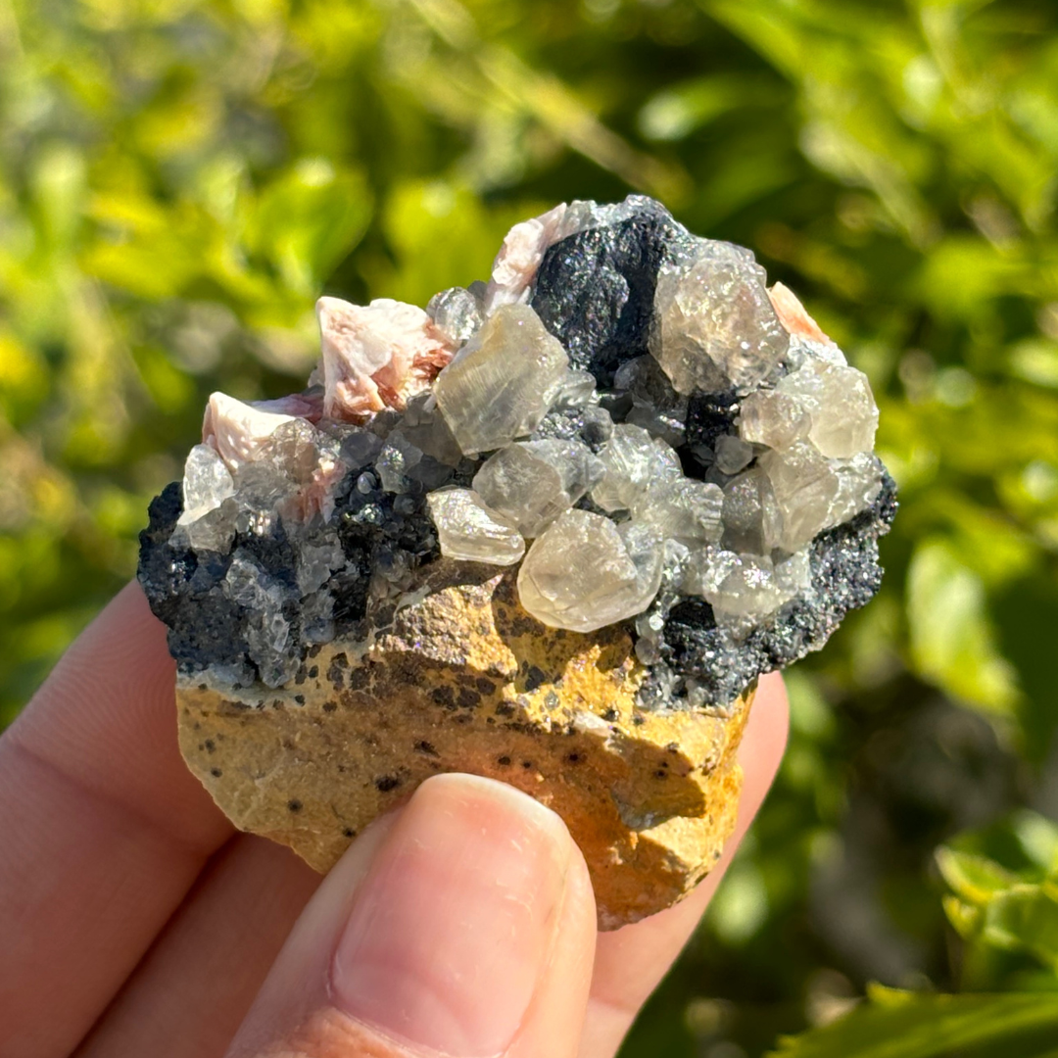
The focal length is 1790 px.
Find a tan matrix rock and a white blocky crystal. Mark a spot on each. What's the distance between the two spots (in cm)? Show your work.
Tan matrix rock: at (487, 729), depth ~ 12.1 cm
White blocky crystal: at (715, 320), depth ~ 12.0 cm
Gap in the image plane ~ 3.2 cm
Depth gap = 12.1 - 12.0 = 0.1 cm
Total distance = sqrt(gap in the image plane**2 + depth gap**2) = sqrt(3.2**2 + 0.1**2) = 3.2 cm
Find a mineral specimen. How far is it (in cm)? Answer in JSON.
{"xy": [526, 545], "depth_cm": 12.2}
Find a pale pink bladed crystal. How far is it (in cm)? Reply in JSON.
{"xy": [377, 356], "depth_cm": 12.4}
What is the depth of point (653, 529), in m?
0.12
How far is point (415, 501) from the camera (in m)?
0.12
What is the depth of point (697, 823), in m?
0.13
